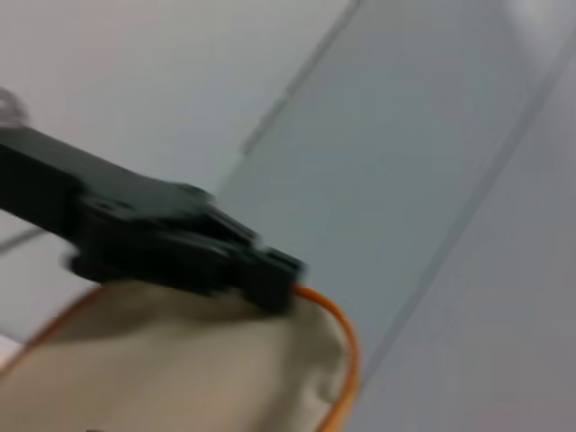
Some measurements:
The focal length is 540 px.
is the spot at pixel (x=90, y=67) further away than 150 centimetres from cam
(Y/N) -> N
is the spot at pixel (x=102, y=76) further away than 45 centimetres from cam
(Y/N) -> Y
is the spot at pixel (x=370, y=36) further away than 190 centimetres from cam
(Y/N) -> N
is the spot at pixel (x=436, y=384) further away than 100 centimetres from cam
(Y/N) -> N
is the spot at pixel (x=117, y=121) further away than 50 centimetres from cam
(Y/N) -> Y
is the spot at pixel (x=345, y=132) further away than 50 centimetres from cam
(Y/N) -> Y
